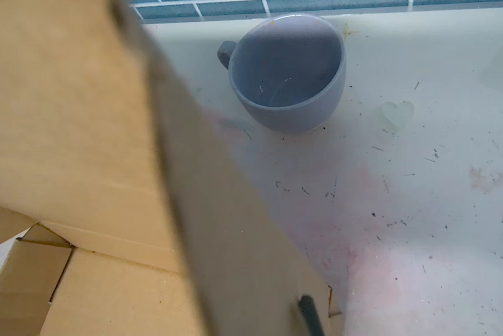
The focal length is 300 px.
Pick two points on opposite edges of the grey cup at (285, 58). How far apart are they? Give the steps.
Physical span: about 12.6 cm
Edge pixels: (266, 21), (319, 124)
Apparent span = sqrt((319 - 266)^2 + (124 - 21)^2) = 116 px
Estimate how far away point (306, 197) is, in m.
0.31
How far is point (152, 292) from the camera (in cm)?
28.7
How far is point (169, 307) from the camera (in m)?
0.28
